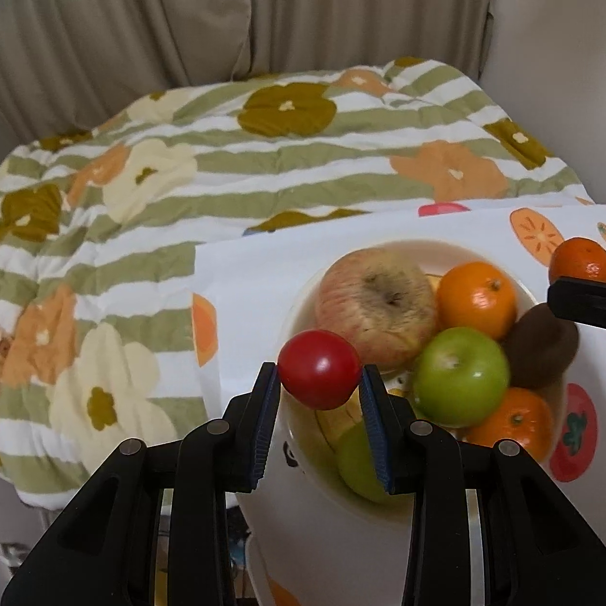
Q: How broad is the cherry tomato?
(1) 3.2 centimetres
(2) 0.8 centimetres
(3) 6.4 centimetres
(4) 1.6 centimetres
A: (1)
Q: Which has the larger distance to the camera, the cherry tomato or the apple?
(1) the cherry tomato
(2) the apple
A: (2)
